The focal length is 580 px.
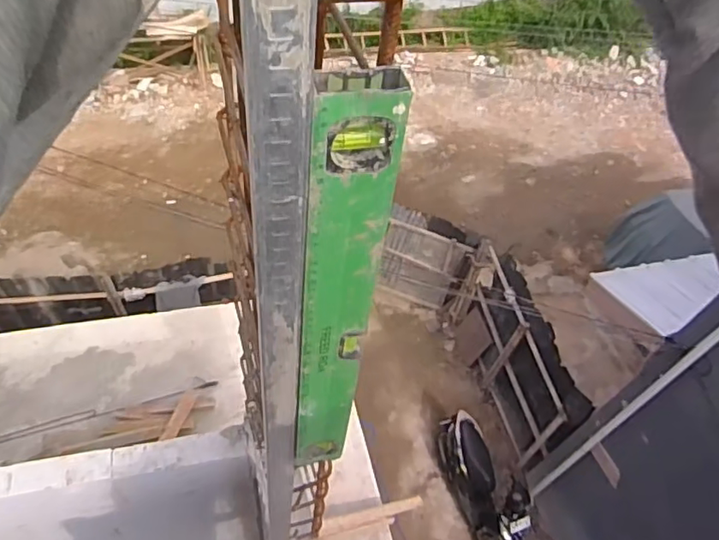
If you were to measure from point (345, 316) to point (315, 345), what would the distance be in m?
0.043

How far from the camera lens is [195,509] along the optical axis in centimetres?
240.5

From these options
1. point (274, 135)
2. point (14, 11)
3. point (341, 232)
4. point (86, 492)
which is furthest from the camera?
point (86, 492)

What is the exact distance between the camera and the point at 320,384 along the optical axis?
0.565 meters

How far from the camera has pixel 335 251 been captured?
16.36 inches

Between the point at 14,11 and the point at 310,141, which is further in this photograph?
the point at 310,141

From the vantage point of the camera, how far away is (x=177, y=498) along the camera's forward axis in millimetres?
2349

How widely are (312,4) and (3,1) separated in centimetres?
13.8

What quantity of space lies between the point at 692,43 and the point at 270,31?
179 millimetres

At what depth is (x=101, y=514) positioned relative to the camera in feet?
5.444

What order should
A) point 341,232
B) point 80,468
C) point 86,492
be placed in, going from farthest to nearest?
point 86,492, point 80,468, point 341,232

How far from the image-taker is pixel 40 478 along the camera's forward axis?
1417 millimetres

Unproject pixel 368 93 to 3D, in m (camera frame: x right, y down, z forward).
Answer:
(0.005, -0.098, 0.322)

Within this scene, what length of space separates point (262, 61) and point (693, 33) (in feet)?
0.614

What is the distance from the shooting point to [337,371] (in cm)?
55.8

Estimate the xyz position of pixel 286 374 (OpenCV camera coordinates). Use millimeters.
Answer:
(-70, 99, 548)

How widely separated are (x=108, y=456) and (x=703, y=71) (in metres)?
1.568

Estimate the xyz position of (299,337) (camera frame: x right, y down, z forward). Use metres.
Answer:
(-0.053, 0.058, 0.500)

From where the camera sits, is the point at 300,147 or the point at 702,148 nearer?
the point at 702,148

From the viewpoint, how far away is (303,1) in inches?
10.59

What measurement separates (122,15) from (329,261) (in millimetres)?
227

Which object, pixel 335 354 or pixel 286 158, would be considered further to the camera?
pixel 335 354

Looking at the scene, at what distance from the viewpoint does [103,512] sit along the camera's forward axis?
164.2 centimetres
